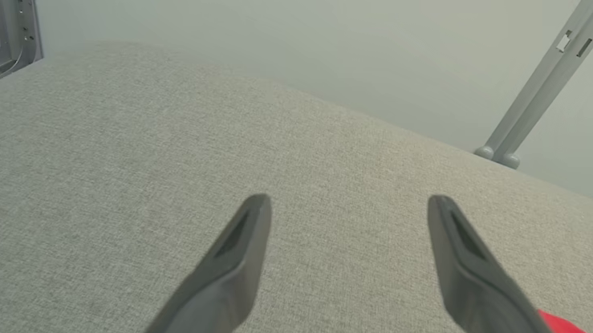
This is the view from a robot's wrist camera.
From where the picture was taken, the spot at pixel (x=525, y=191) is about forty-two centimetres away.
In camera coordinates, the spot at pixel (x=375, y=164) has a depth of thirty-eight centimetres.
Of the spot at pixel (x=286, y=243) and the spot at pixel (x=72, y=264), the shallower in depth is the spot at pixel (x=72, y=264).
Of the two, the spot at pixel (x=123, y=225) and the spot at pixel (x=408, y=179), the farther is the spot at pixel (x=408, y=179).
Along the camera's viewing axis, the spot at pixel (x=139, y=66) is forty-two centimetres out.
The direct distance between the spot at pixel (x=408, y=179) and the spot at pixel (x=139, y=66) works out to twenty-nine centimetres.
